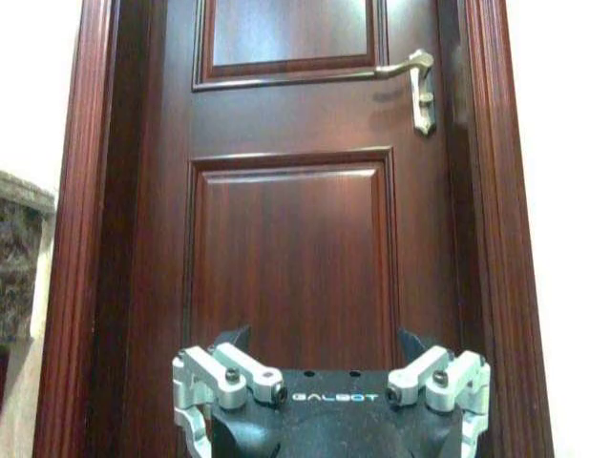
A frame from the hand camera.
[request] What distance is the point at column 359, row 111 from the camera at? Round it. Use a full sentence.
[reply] The point at column 359, row 111 lies at roughly 66 cm from the camera.
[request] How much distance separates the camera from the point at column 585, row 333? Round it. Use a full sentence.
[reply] The estimated depth of the point at column 585, row 333 from the camera is 47 cm.
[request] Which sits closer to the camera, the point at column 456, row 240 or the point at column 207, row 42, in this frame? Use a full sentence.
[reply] Between the point at column 207, row 42 and the point at column 456, row 240, the nearer to the camera turns out to be the point at column 456, row 240.
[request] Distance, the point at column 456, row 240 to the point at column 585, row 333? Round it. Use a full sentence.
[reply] Measured in 3D, the distance from the point at column 456, row 240 to the point at column 585, row 333 is 21 cm.
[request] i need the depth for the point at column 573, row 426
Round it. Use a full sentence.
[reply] In this image, the depth of the point at column 573, row 426 is roughly 45 cm.
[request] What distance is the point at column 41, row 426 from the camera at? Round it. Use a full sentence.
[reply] As far as I can tell, the point at column 41, row 426 is 49 cm from the camera.
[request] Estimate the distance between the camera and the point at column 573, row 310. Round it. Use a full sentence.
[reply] The camera sees the point at column 573, row 310 at a depth of 48 cm.
